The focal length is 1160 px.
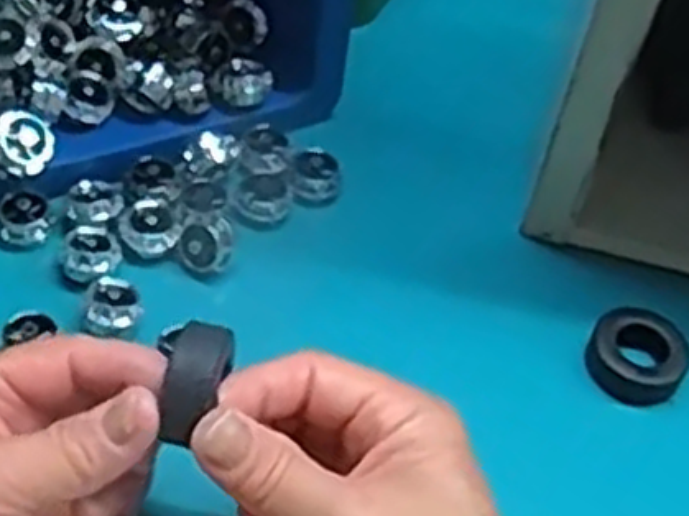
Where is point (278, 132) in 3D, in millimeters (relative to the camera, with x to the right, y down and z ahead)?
(-30, -58, 531)

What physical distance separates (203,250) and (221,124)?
0.074 m

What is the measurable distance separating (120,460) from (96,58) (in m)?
0.242

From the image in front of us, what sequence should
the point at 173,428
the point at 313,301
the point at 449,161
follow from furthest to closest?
1. the point at 449,161
2. the point at 313,301
3. the point at 173,428

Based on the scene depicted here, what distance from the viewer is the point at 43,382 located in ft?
1.139

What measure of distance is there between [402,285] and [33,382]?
20.2 cm

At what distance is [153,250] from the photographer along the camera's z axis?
1.579 feet

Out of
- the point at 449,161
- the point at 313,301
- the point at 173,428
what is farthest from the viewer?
the point at 449,161

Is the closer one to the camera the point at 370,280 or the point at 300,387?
the point at 300,387

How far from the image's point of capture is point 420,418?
35.0 cm

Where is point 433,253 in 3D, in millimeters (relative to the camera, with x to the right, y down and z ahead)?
(39, -2, 520)

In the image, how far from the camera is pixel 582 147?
48.7 centimetres

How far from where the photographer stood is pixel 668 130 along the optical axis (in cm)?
56.2

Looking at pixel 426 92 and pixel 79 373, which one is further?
pixel 426 92

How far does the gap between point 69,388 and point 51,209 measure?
15.7 cm

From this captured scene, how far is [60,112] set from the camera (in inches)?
19.57

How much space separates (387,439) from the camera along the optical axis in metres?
0.346

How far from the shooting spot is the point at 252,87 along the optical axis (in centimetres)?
52.9

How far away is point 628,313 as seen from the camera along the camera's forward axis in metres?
0.491

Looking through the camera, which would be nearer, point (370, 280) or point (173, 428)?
point (173, 428)

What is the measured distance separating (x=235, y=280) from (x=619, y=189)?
0.179 meters

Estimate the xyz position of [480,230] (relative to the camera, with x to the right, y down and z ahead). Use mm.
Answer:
(61, -12, 533)

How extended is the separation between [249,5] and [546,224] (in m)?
0.174
